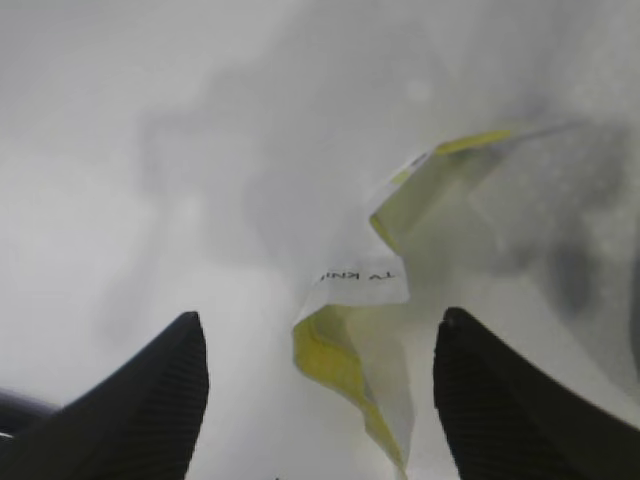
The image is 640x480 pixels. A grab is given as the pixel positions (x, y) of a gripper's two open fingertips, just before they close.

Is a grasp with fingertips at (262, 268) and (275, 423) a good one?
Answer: No

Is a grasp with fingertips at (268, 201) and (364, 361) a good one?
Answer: No

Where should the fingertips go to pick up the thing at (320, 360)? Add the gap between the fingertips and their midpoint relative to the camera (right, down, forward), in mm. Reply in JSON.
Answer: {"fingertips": [[269, 397], [373, 282]], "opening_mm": 51, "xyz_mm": [0, 38, 157]}

